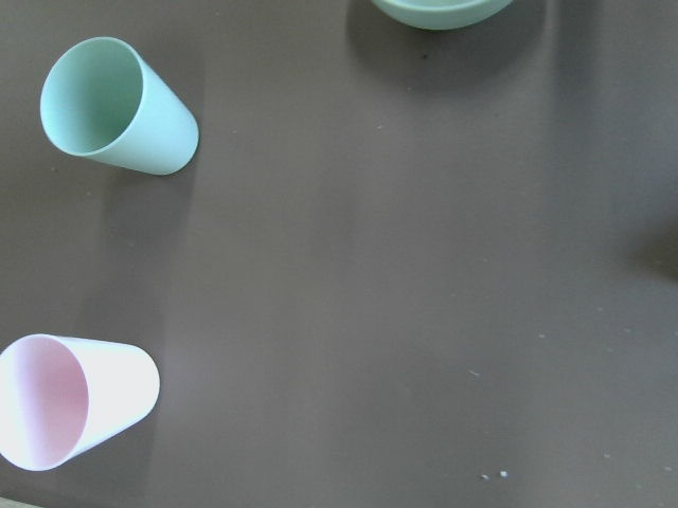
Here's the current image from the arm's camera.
how far away is pixel (513, 396) from the camera in this shot
About 30.0 cm.
Give me the range from the camera to pixel (21, 183).
40.8 cm or so.
Is pixel (244, 201) further away from the camera than pixel (589, 351)?
Yep
How far off is pixel (264, 340) from whoever took this picture?
I'd say 34.1 cm.
